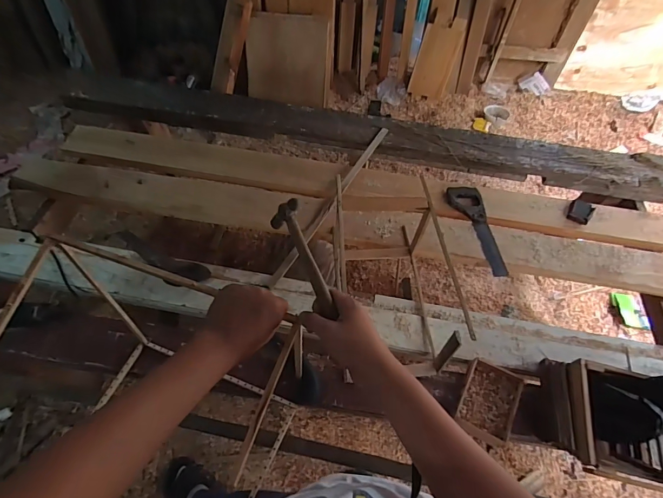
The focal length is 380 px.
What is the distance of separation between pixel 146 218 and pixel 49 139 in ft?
2.706

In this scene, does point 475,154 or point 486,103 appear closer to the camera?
point 475,154

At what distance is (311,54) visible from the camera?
1956 mm

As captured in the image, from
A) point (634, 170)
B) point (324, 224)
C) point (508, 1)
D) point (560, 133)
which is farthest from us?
point (560, 133)

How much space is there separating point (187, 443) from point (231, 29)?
5.994 feet

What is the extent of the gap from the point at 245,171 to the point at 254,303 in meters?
0.870

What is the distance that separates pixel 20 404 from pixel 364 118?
1.627 metres

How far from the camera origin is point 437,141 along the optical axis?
1277 mm

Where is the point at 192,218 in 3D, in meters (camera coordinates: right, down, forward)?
(-0.430, -0.094, 1.175)

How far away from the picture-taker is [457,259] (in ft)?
3.576

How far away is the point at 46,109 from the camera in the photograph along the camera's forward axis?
218.7 centimetres

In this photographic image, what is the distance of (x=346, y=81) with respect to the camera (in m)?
2.284

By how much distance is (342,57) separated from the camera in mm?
2211

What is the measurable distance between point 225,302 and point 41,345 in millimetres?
745

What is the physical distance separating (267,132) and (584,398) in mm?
1171

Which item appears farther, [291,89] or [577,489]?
[291,89]

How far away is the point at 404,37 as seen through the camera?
199.4 cm

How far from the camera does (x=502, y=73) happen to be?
222.0cm

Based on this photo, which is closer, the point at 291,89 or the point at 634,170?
the point at 634,170

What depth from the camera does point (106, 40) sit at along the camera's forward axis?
208.0 centimetres

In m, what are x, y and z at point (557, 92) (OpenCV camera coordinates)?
(1.412, -0.979, 2.378)

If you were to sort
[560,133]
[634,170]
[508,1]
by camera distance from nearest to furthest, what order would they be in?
[634,170] < [508,1] < [560,133]

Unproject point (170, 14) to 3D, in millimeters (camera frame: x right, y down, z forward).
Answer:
(-916, -1327, 2157)
